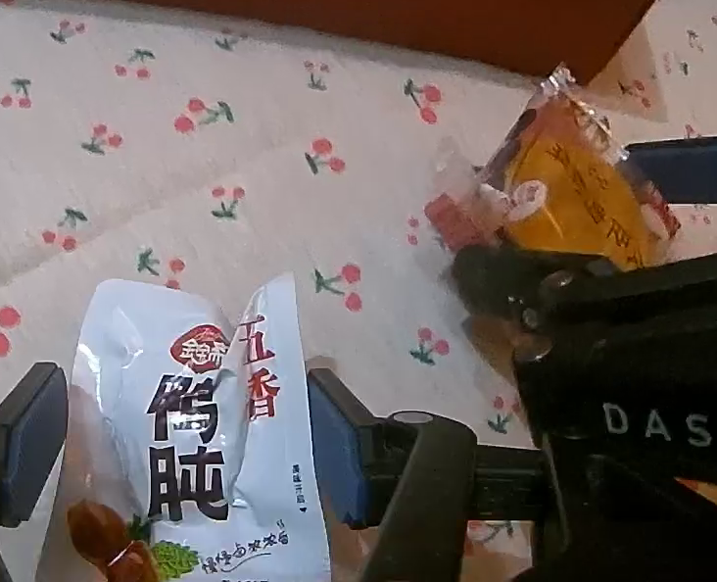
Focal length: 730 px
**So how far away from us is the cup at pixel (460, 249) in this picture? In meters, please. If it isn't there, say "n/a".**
n/a

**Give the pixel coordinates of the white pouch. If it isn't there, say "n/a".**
(191, 438)

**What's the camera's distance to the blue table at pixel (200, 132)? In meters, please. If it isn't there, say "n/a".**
n/a

